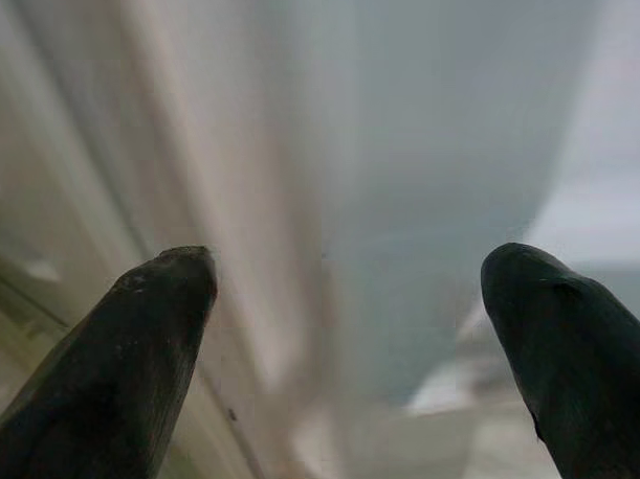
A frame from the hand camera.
[request] Distance of the spot at pixel (95, 435) from the lens? Report lengths in mm. No need to be exact. Leave out the unit.
[reply] 58
[request] Tell me: the spot at pixel (534, 309) or the spot at pixel (365, 183), which is nearer the camera?
[reply] spot at pixel (534, 309)
[request] Camera-to-spot at pixel (291, 269) range? Report lengths in mm. No need to be exact. Leave out the unit.
[reply] 159
